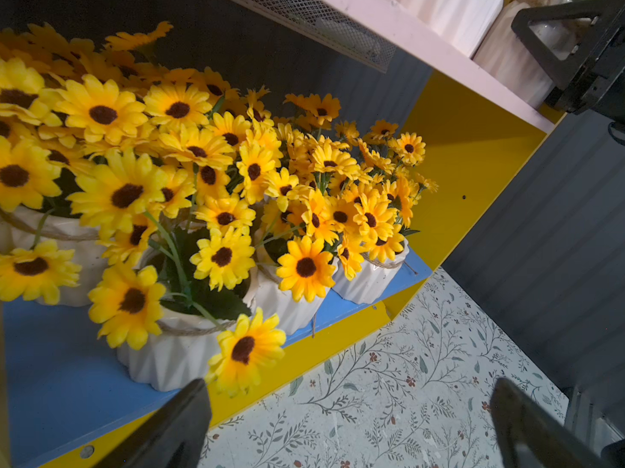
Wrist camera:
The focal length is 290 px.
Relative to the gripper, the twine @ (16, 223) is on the left.
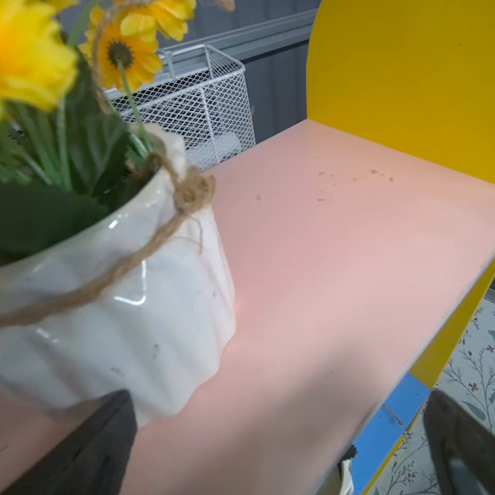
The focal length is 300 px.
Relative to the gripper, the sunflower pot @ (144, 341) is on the left.
